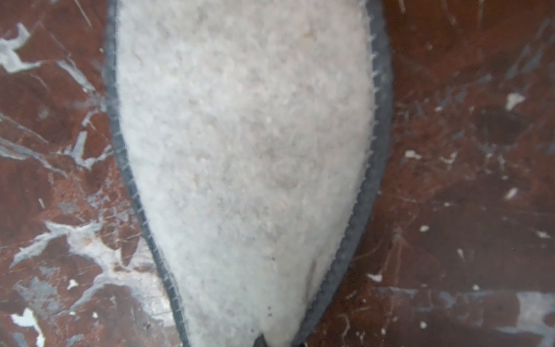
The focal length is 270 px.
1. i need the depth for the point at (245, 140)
8.1 centimetres.
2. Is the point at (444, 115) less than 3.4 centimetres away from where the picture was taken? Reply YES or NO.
NO
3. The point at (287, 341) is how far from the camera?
The depth is 8.5 centimetres.
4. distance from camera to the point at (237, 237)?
Somewhere near 8.6 centimetres.
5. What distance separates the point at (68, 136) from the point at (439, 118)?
roughly 12.0 centimetres
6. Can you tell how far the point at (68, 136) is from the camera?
Approximately 9.3 centimetres.
